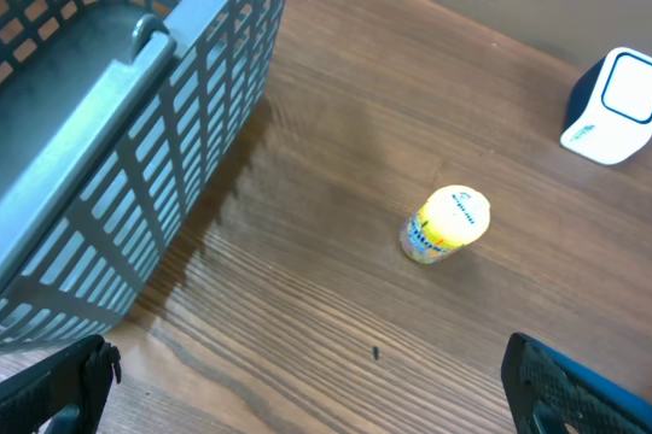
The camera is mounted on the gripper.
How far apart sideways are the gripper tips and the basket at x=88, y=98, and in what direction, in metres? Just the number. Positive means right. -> -0.073
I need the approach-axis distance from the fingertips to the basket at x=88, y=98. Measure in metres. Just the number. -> 0.063
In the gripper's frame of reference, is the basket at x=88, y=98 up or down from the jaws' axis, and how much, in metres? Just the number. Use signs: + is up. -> +0.051
